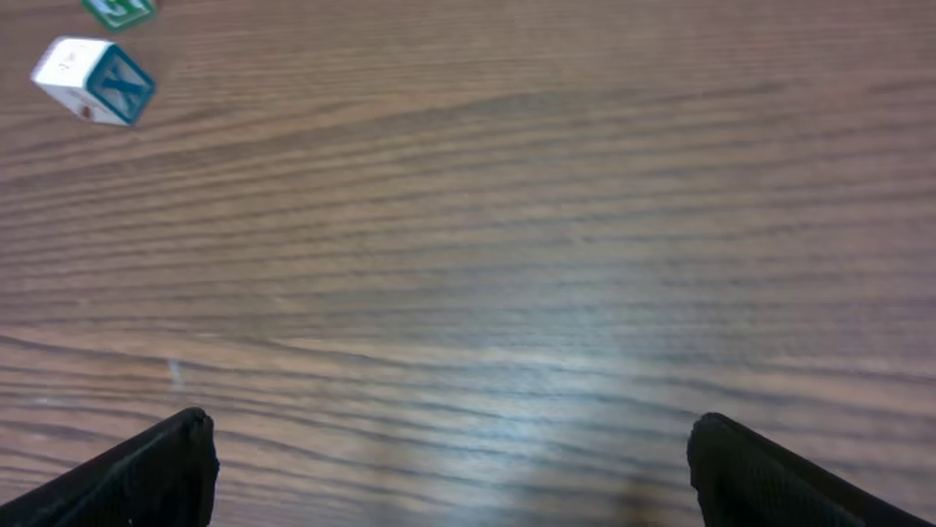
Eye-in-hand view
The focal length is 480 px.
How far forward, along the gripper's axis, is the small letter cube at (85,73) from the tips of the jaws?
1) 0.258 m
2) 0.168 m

2) 0.168 m

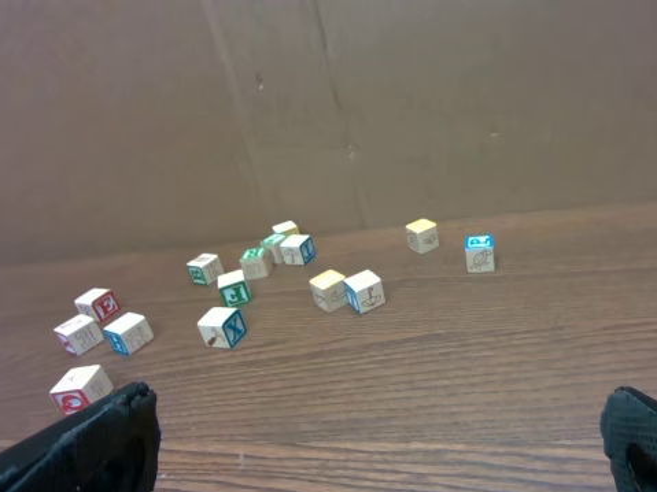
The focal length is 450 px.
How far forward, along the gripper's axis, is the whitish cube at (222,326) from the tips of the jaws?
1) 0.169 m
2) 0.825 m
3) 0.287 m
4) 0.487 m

3) 0.287 m

